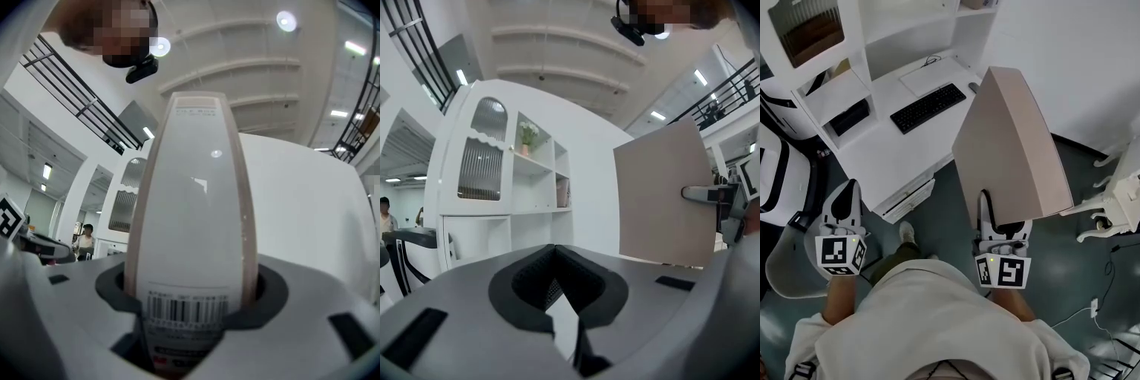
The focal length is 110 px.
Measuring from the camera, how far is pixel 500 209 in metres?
0.436

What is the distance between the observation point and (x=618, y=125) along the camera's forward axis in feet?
15.072

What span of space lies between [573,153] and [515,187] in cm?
82.3

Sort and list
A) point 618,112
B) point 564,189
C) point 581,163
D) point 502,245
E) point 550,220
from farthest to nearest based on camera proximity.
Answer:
point 618,112 → point 581,163 → point 550,220 → point 564,189 → point 502,245

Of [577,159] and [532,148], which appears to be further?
[577,159]

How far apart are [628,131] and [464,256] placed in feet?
21.870

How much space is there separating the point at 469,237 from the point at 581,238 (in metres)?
1.225

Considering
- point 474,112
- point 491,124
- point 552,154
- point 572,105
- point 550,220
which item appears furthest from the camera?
point 572,105

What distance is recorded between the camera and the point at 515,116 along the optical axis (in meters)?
0.555

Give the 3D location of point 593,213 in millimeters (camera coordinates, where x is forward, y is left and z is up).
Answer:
(1277, -270, -267)

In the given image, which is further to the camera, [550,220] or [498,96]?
[550,220]

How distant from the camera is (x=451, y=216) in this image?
0.260 m

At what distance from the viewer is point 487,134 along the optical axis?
402 millimetres

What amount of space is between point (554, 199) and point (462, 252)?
1.221m

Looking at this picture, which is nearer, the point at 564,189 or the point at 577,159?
the point at 564,189

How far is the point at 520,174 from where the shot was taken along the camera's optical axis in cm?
86.9

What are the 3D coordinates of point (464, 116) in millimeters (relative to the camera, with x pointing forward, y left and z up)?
(298, 412, 301)

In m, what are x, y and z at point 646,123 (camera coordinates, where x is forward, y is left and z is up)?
(4.391, -3.533, 2.950)

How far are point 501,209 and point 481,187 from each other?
0.417 ft

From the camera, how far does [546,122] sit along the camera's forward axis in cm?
127.8

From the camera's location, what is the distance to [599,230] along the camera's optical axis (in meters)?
1.275

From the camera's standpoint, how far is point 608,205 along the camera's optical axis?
1423mm

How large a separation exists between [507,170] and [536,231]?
0.730m
